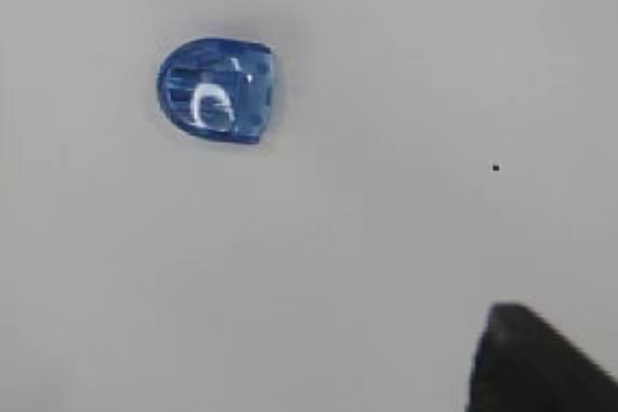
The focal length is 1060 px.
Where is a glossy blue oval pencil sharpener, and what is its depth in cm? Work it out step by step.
Location: (212, 80)
Endpoints: (157, 85), (272, 94)
Size in the image = sqrt((272 - 157)^2 + (94 - 85)^2) = 115 px
Actual size ≈ 4.0 cm
Distance from the camera = focal length * actual size / size in the image = 1060 * 4.0 / 115 = 36.9 cm
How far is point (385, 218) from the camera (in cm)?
38.2
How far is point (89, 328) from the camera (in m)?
0.389
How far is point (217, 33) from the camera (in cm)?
39.2
